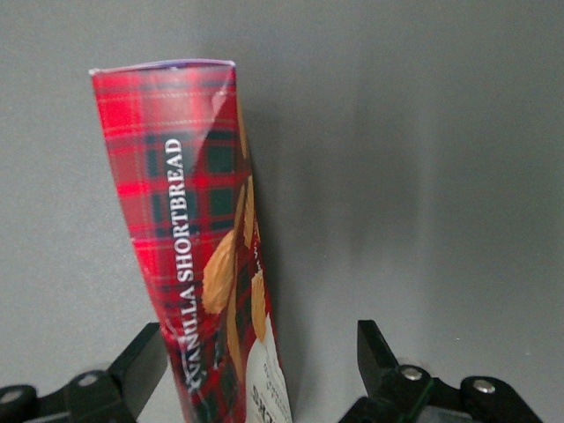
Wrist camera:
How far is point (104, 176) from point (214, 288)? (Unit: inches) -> Around 5.1in
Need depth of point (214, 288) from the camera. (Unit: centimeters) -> Around 10.0cm
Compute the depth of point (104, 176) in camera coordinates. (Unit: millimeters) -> Around 191mm
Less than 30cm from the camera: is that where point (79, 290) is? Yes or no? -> Yes
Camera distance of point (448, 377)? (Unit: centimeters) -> Around 24.6cm
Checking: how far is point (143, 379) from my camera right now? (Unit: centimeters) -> Around 12.5cm
